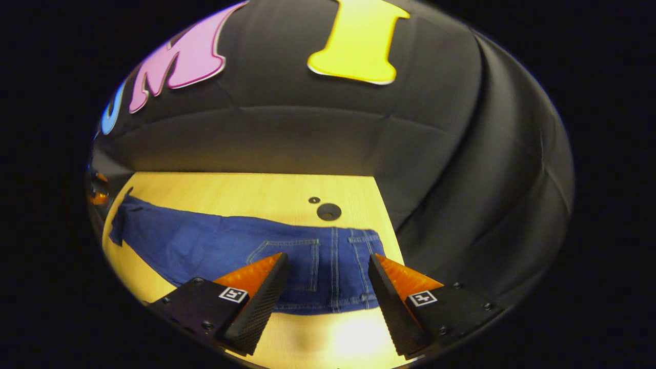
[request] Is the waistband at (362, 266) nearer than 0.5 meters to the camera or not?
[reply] Yes.
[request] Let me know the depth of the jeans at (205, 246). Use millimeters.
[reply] 230
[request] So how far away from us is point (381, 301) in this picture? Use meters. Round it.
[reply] 0.09
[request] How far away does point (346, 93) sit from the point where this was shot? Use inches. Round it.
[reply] 10
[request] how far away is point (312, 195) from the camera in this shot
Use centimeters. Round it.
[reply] 40
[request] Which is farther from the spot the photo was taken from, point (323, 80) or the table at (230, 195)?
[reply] table at (230, 195)
